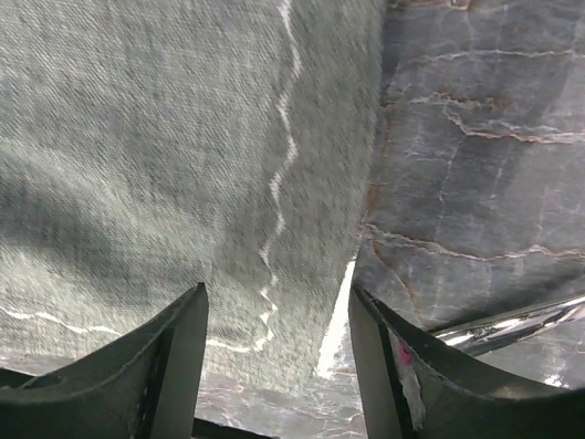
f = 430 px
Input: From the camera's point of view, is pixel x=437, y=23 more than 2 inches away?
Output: Yes
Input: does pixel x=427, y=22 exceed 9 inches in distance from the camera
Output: No
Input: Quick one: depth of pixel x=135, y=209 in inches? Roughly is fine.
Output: 6 inches
